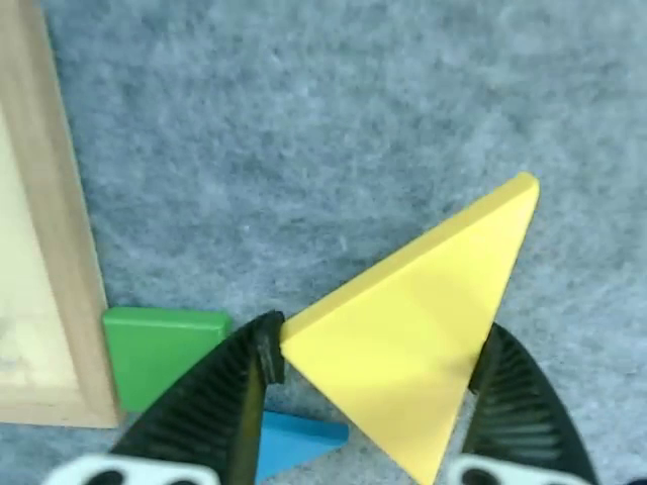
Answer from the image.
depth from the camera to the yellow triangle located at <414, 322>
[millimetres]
The depth of the yellow triangle located at <414, 322> is 107 millimeters.
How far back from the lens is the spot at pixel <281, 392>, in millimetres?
In this image, the depth of the spot at pixel <281, 392> is roughly 149 millimeters.
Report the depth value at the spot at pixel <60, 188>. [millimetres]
In this image, the depth of the spot at pixel <60, 188> is roughly 115 millimeters.
